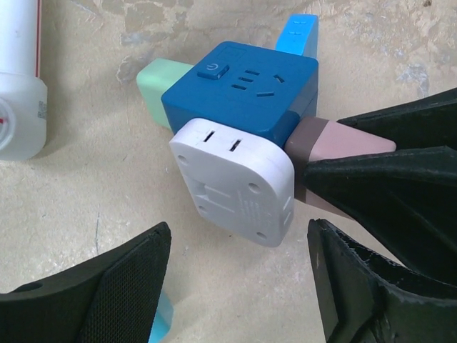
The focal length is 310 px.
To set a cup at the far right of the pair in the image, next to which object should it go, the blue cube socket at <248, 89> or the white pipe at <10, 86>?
the blue cube socket
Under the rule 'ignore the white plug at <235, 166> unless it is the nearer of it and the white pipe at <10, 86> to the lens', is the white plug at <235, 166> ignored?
no
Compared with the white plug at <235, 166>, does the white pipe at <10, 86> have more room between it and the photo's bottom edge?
yes
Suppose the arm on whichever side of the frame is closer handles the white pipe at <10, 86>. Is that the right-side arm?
no
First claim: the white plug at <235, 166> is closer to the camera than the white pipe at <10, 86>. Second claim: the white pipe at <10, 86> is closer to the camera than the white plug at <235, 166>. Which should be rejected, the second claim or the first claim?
the second claim
